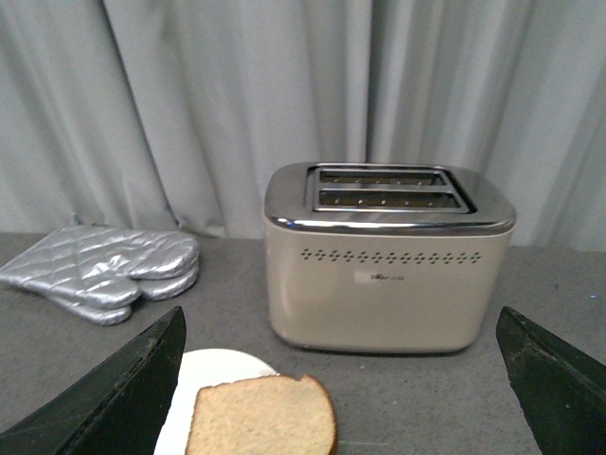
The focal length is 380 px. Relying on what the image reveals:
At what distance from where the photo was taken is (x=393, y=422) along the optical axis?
1.201ft

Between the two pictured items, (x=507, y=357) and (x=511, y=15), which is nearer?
(x=507, y=357)

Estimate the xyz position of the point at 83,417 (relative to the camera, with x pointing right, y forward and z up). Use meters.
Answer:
(-0.037, 0.062, -0.031)

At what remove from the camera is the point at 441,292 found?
0.373 m

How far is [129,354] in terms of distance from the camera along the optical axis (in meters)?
0.078

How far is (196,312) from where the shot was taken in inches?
19.60

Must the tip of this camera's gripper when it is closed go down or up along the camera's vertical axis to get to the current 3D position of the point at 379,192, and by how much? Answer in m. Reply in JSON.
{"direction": "up", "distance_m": 0.063}

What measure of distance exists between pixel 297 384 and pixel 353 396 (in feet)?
0.217

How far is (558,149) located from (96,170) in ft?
2.319

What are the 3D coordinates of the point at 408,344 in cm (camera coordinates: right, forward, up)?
(11.6, 41.3, -12.4)

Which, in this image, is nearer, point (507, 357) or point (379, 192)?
point (507, 357)

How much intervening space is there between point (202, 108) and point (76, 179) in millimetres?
259

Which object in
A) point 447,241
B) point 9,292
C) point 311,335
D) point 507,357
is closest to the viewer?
point 507,357

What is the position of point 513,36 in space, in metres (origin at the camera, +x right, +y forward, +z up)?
(0.275, 0.489, 0.256)

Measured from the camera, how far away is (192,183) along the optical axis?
1.951 ft

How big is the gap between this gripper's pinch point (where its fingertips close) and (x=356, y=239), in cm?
24.6

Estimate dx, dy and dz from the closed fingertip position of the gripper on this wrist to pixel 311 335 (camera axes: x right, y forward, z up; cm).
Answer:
(0.2, 31.8, -9.2)

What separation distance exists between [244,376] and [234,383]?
0.85 inches

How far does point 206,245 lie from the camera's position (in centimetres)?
63.2

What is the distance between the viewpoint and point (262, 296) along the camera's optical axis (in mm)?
524

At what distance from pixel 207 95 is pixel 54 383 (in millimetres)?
421

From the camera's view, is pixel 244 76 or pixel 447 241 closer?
pixel 447 241

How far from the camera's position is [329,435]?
322 mm

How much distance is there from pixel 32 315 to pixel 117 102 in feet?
1.014

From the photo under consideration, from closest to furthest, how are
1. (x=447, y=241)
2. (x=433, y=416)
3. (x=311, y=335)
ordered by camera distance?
(x=447, y=241) < (x=433, y=416) < (x=311, y=335)

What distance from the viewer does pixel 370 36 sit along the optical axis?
0.487 metres

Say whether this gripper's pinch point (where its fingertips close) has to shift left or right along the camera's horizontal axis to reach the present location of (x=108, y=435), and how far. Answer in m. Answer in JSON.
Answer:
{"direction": "left", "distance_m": 0.043}
